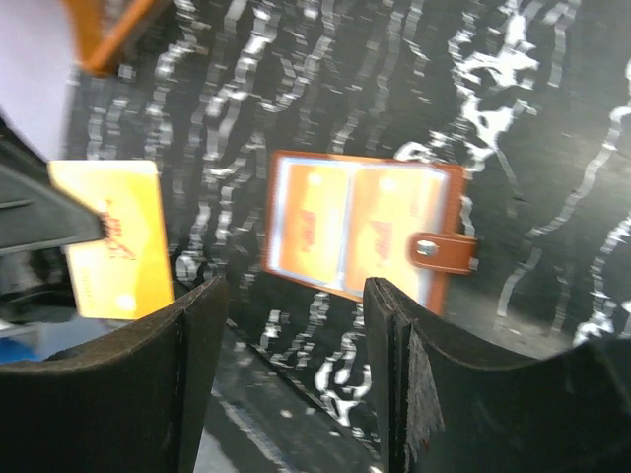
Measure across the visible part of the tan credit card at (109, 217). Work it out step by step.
Physical size ≈ 8.2 cm
Opposite edges: (102, 161), (122, 318)
Size in pixels = √((122 - 102)² + (318 - 161)²) = 158 px
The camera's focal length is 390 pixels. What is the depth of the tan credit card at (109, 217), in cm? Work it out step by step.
Distance from the camera = focal length × physical size / size in pixels = 390 × 8.2 / 158 = 20.2 cm
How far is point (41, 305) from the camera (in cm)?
37.9
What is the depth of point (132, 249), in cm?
19.3
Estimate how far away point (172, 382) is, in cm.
8.5
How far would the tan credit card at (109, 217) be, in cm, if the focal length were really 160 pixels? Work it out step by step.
Distance from the camera = focal length × physical size / size in pixels = 160 × 8.2 / 158 = 8.3 cm
